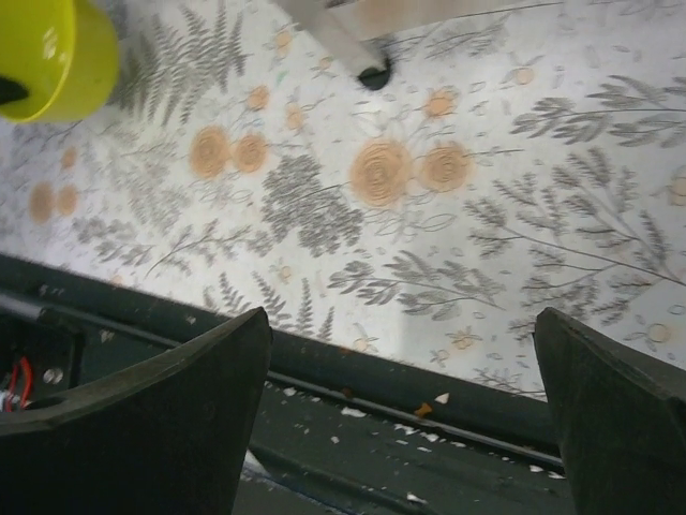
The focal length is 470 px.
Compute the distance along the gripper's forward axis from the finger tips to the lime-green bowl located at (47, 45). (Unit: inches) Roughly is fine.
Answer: approx. 11 inches
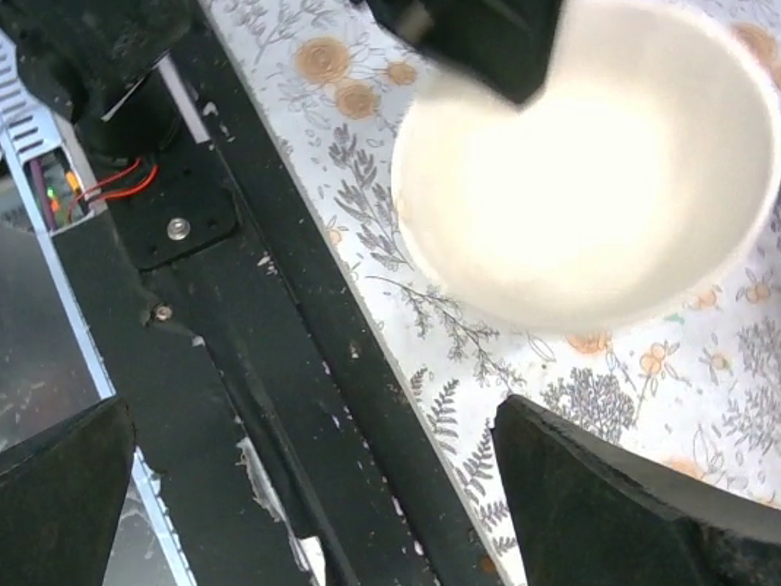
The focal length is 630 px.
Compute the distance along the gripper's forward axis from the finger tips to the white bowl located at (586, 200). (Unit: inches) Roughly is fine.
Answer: approx. 5 inches
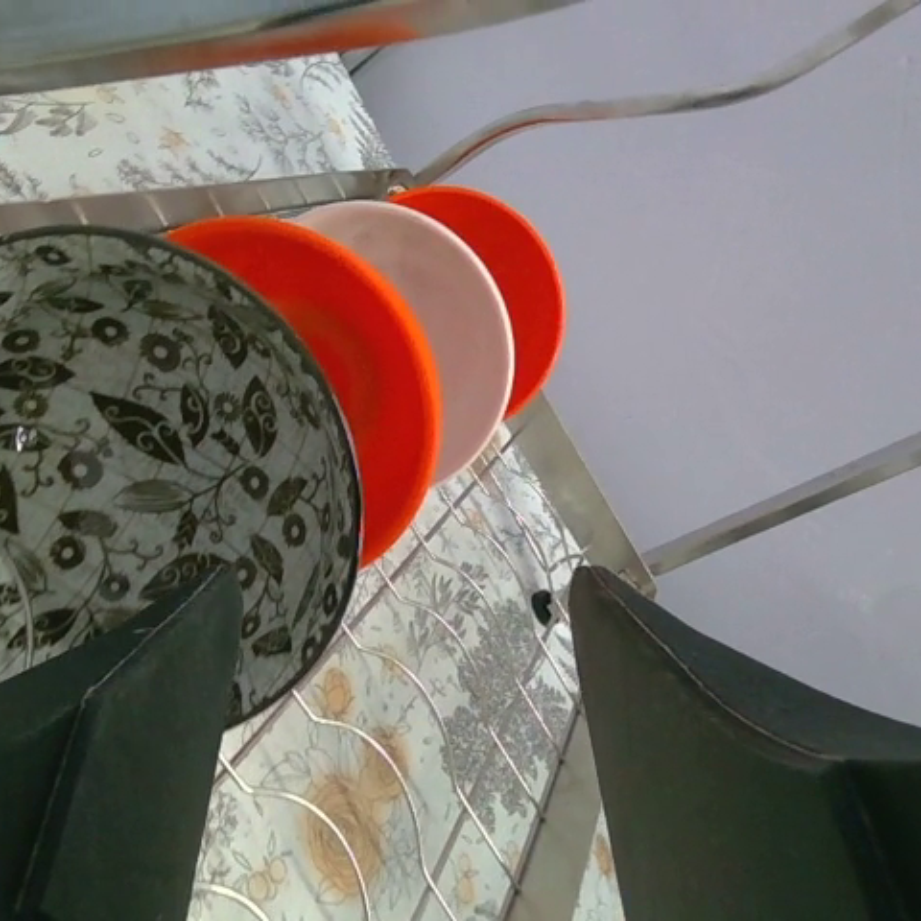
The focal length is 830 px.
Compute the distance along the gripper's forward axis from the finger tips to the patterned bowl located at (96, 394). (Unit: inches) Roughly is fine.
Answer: approx. 3 inches
